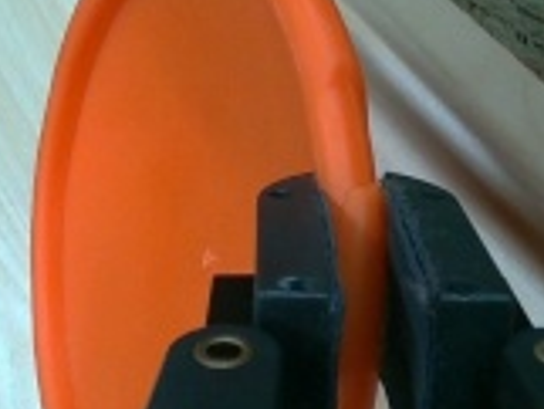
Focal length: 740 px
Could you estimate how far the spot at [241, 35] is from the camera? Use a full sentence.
In camera coordinates, the spot at [241, 35] has a depth of 6.8 inches.

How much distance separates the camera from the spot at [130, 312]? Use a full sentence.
The camera depth at the spot at [130, 312] is 7.6 inches.

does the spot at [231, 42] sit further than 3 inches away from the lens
yes

